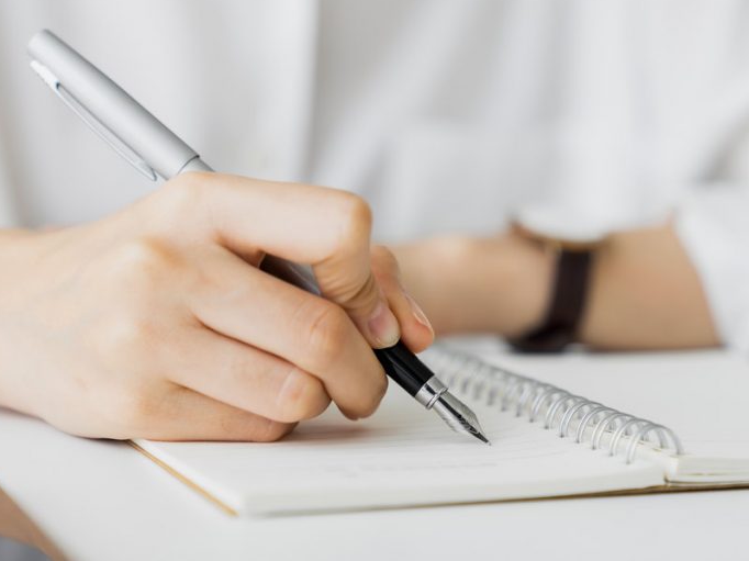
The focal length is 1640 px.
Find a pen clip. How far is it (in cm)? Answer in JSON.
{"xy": [94, 122], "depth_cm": 39.8}
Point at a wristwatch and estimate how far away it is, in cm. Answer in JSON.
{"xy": [561, 291], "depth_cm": 54.2}
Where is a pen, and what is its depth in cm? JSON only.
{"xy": [183, 158], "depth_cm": 38.2}
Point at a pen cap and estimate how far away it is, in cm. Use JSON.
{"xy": [111, 104], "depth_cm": 39.0}
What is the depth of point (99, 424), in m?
0.364
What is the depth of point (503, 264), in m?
0.546
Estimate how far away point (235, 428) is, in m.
0.358
